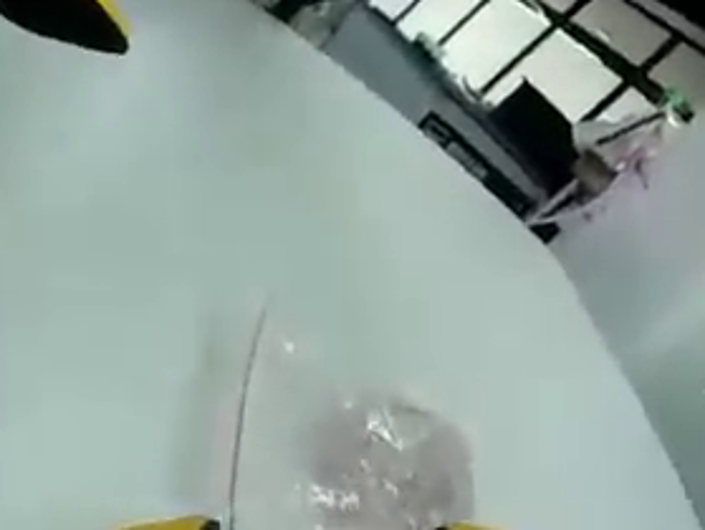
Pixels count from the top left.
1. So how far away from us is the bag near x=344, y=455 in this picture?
197 mm
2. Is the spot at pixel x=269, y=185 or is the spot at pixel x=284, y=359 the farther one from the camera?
the spot at pixel x=269, y=185
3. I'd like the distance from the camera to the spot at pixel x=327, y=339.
244 mm
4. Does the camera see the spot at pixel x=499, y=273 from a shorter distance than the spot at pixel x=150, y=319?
no
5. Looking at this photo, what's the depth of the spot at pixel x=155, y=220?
206 mm
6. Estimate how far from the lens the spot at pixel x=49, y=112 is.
196 mm
